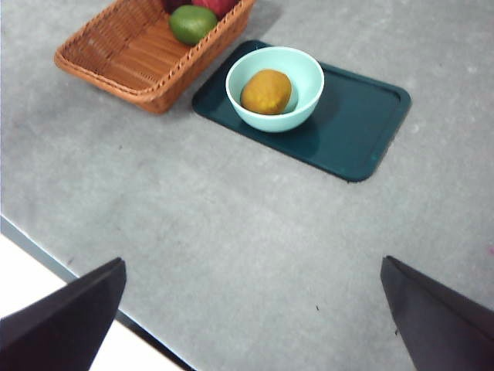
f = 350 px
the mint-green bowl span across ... 116 millimetres.
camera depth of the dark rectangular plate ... 450 millimetres.
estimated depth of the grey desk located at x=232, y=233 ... 391 millimetres.
